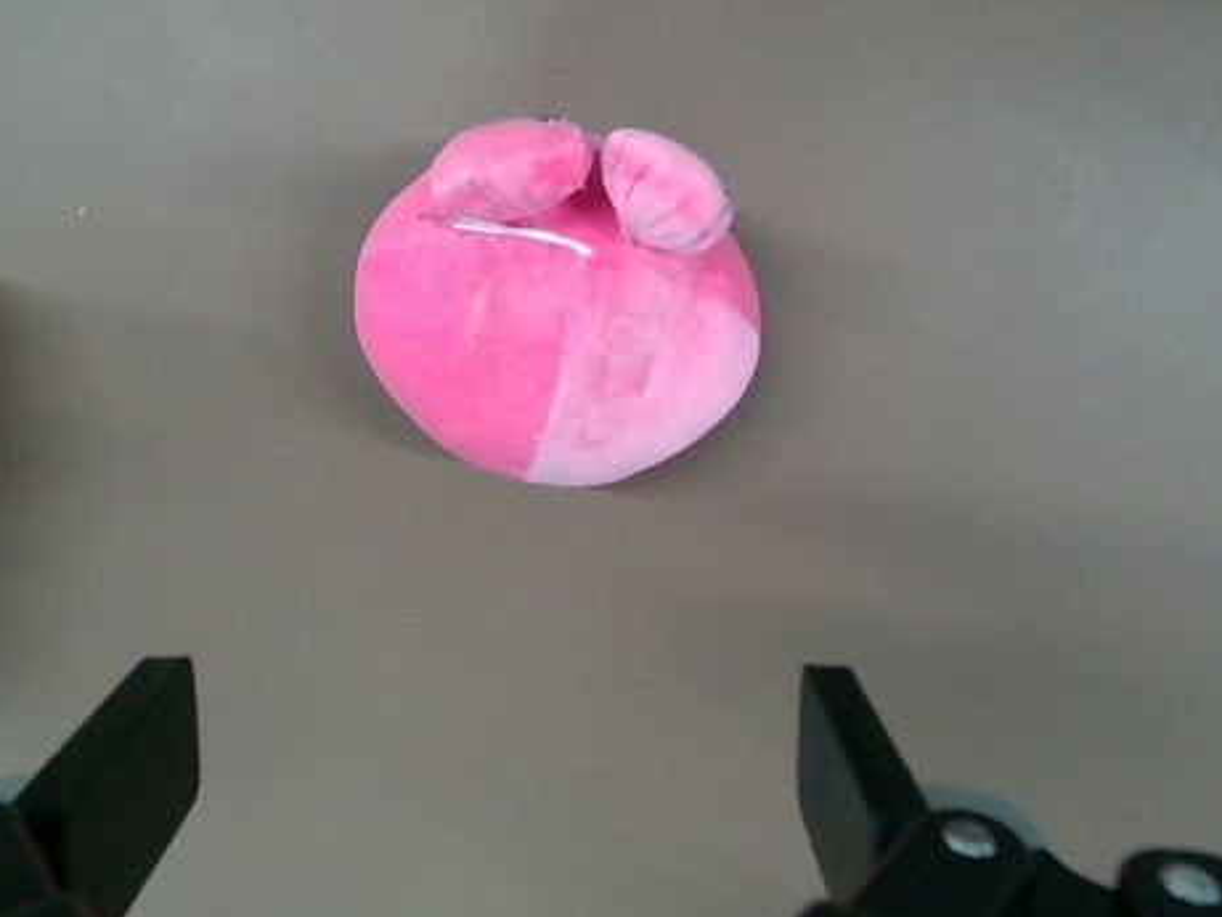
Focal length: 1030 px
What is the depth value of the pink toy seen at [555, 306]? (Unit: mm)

It's 410 mm away.

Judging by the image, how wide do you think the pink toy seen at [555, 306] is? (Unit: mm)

Just about 179 mm.

